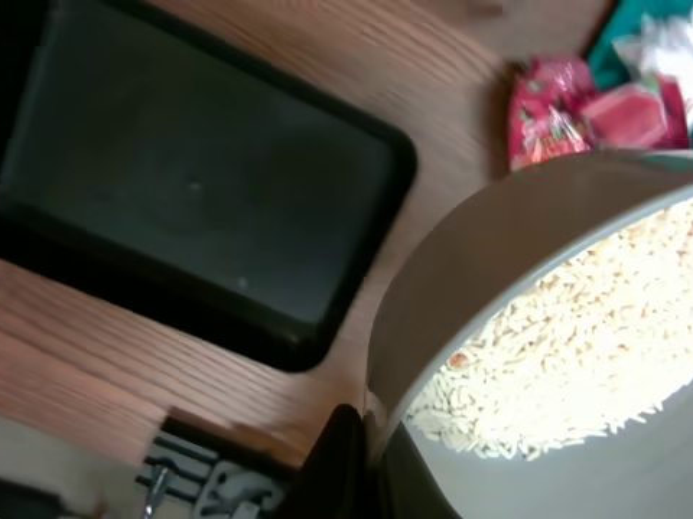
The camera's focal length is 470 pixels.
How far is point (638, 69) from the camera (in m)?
0.293
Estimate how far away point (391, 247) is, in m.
0.358
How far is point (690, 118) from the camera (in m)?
0.314
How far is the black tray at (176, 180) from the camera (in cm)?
31.9
